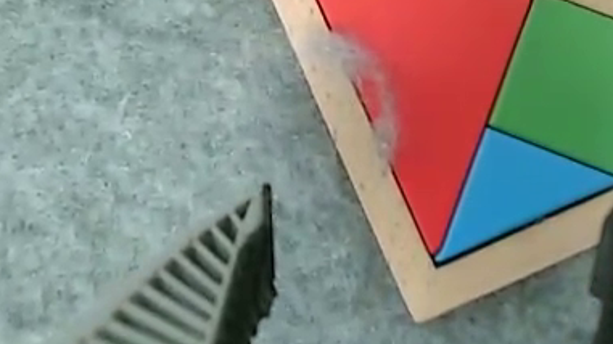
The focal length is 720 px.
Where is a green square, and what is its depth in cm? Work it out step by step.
Location: (581, 81)
Edge pixels: (555, 152), (605, 16)
Span in the image = √((605 − 555)² + (152 − 16)²) = 145 px
True span ≈ 3.6 cm
Depth = focal length × true span ÷ span in the image = 720 × 3.6 ÷ 145 = 17.9 cm
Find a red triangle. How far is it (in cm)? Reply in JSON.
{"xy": [427, 65], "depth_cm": 17.7}
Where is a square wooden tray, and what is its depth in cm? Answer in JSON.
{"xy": [327, 65], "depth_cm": 17.8}
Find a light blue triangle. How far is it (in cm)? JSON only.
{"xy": [517, 185], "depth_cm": 17.4}
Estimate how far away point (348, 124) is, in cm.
17.7
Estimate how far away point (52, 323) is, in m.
0.18
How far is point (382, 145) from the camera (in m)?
0.17
